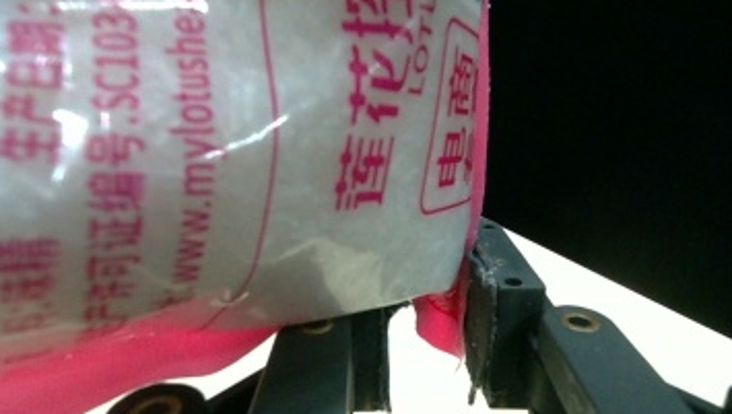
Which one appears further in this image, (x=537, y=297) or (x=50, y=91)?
(x=537, y=297)

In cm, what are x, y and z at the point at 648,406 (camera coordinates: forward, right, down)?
(5.2, 3.5, 2.4)

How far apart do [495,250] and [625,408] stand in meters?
0.04

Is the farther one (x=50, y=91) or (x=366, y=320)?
(x=366, y=320)

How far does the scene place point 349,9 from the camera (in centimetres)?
5.3

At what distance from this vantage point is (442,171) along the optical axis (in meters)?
0.07

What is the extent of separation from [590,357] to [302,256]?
4.3 centimetres

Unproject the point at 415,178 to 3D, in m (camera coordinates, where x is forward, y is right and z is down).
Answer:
(0.066, 0.007, -0.004)

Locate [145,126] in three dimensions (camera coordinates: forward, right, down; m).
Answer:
(0.048, -0.023, -0.008)

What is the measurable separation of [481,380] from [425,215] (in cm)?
3.4

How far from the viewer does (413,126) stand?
6.2 centimetres

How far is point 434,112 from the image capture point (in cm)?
6.3

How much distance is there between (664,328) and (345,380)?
10.46 inches

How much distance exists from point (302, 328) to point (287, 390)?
14 millimetres

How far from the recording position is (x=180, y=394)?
0.200ft

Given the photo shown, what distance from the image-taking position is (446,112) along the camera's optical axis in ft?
0.21

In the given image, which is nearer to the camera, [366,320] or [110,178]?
[110,178]

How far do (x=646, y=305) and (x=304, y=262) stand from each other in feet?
0.92

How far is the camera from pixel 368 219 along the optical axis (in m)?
0.07

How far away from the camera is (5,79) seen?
0.142 ft

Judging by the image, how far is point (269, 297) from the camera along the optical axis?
0.214ft
